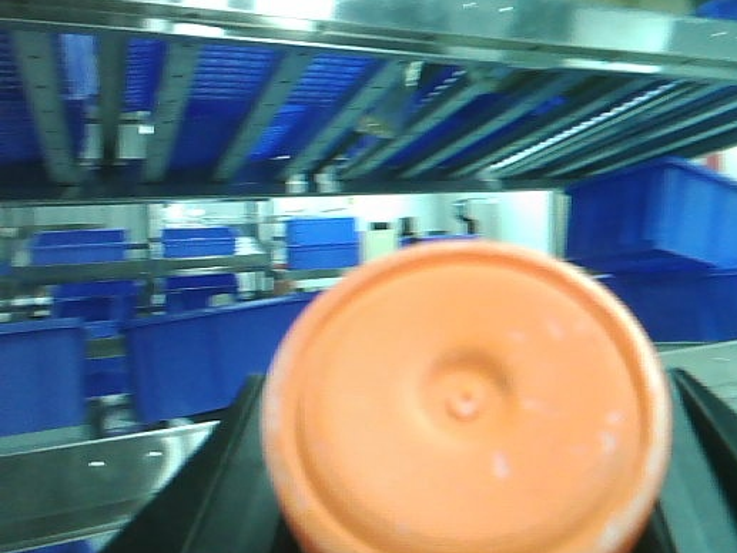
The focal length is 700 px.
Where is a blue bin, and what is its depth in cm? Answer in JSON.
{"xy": [663, 214], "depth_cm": 129.9}
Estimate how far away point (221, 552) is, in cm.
7.9
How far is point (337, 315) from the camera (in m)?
0.090
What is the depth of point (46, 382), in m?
1.168
